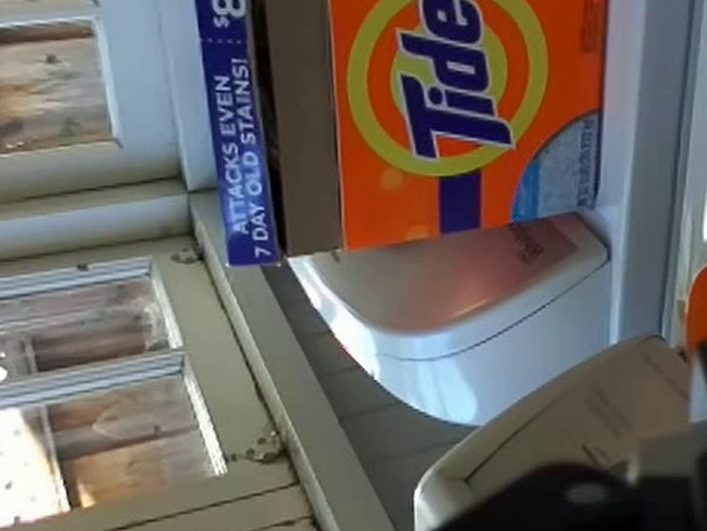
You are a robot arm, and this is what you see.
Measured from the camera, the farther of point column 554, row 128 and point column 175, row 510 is point column 175, row 510.
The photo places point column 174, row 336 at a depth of 1.350 m.
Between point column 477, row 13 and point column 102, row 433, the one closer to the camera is point column 477, row 13.
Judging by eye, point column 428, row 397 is 0.824 m from the camera.
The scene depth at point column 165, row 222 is 1.540 m.
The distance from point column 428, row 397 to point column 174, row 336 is 0.585 m.
